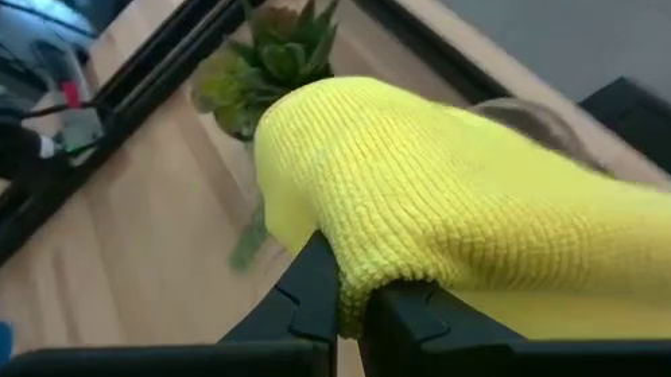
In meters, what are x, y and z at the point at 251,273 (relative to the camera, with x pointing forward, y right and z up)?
(0.359, -0.070, -0.070)

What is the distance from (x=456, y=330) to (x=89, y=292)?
0.46 metres

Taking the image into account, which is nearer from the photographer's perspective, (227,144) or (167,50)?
(227,144)

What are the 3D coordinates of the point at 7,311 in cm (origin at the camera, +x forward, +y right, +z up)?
(47.7, -37.3, -14.0)

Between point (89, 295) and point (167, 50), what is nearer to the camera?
point (89, 295)

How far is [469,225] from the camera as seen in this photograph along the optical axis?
9.5 cm

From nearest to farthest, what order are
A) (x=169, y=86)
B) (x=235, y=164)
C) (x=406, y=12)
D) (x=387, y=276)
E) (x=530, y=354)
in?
(x=530, y=354) < (x=387, y=276) < (x=406, y=12) < (x=235, y=164) < (x=169, y=86)

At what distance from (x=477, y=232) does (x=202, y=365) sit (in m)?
0.07

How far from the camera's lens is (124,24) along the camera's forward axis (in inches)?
21.14

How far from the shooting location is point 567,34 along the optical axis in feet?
3.53

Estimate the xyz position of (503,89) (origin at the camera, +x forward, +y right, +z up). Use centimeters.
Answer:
(30.5, 11.5, 6.8)

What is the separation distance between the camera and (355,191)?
3.96 inches

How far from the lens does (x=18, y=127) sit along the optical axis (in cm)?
41.3

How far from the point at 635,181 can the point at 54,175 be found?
1.693 ft

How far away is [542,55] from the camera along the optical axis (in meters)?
1.09

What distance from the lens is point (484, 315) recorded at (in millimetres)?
69

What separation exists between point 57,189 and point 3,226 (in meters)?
0.09

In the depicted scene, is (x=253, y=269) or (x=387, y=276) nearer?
(x=387, y=276)

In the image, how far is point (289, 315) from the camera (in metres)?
0.07

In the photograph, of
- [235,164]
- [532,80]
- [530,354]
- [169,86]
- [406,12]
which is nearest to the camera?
[530,354]

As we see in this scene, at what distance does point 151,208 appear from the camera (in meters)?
0.43

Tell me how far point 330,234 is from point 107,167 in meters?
0.46

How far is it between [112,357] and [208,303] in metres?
0.36
